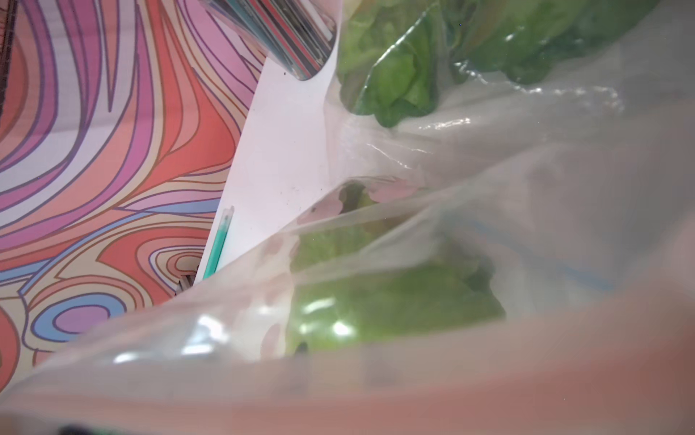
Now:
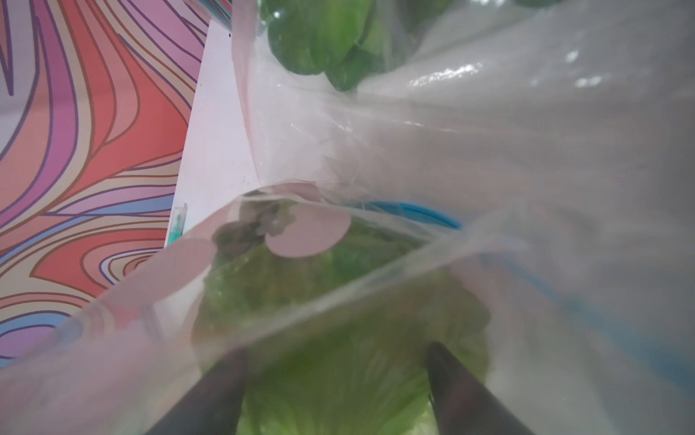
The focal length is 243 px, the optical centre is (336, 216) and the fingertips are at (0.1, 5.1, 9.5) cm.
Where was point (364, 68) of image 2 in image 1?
[404, 113]
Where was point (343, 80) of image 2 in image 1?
[387, 120]
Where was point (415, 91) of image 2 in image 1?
[440, 131]
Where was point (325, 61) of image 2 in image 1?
[375, 106]
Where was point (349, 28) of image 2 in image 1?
[394, 86]
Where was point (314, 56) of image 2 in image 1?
[368, 102]
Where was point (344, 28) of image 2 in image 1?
[390, 86]
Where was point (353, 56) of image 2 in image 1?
[396, 104]
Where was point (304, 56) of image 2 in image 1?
[362, 102]
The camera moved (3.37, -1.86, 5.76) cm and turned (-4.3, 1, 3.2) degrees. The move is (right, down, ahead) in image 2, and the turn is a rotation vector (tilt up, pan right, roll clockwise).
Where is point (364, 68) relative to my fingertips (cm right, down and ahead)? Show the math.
Match in image 1: (404, 113)
Lens distortion: small
Without the rotation = (404, 113) rotated by (4.3, -1, -3.2) degrees = (395, 88)
Shift in x = 395 − 364 = 31 px
Pixels from centre = 395 − 336 = 59 px
Depth = (focal length × move right − pixels from centre × move ahead) ÷ shift = (243 × 3.37 − 59 × 5.76) ÷ 31 = (818.91 − 339.84) ÷ 31 = 479.07 ÷ 31 = 15.5 cm
Right of the camera ≈ 1.8 cm
Down from the camera ≈ -8.8 cm
Offset = (right, down, depth) − fingertips = (1.8, -8.8, 15.5) − (0.1, 5.1, 9.5) = (1.7, -13.9, 6.0) cm
Between the fingers? no
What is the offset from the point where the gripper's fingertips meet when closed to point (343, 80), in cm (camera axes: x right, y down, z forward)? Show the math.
Match in image 1: (387, 120)
Lens distortion: small
Without the rotation = (387, 120) rotated by (4.3, -1, -3.2) degrees = (378, 96)
Shift in x = 378 − 343 = 35 px
Pixels from centre = 378 − 336 = 42 px
Depth = (focal length × move right − pixels from centre × move ahead) ÷ shift = (243 × 3.37 − 42 × 5.76) ÷ 35 = (818.91 − 241.92) ÷ 35 = 576.99 ÷ 35 = 16.5 cm
Right of the camera ≈ 0.5 cm
Down from the camera ≈ -8.6 cm
Offset = (right, down, depth) − fingertips = (0.5, -8.6, 16.5) − (0.1, 5.1, 9.5) = (0.4, -13.7, 7.0) cm
Between the fingers? no
